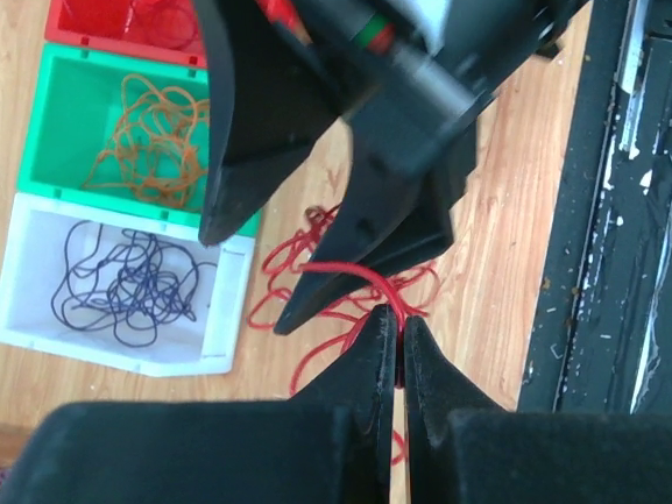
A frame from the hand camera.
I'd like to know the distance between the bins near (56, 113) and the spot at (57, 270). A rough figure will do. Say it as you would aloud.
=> Five inches.
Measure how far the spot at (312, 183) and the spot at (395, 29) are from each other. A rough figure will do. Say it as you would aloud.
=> Fourteen inches.
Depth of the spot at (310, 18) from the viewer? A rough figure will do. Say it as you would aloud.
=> Five inches.
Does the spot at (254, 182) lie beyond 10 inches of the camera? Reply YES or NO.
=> NO.
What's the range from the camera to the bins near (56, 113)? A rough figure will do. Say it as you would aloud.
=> Seventeen inches.
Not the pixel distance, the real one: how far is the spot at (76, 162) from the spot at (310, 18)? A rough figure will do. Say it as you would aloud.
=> Sixteen inches.
